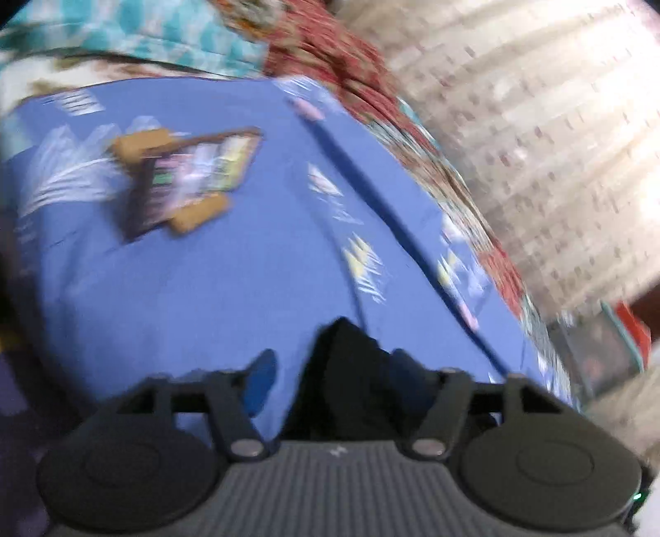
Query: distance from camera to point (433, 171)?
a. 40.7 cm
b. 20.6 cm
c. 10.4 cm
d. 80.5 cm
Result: d. 80.5 cm
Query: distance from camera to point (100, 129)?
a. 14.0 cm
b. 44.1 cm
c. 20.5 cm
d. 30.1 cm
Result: c. 20.5 cm
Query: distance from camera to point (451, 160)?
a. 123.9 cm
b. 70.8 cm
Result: a. 123.9 cm
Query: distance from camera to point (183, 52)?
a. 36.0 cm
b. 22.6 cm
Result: a. 36.0 cm
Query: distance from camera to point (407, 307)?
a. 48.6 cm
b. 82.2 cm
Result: a. 48.6 cm
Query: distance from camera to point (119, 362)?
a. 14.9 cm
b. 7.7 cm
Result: a. 14.9 cm
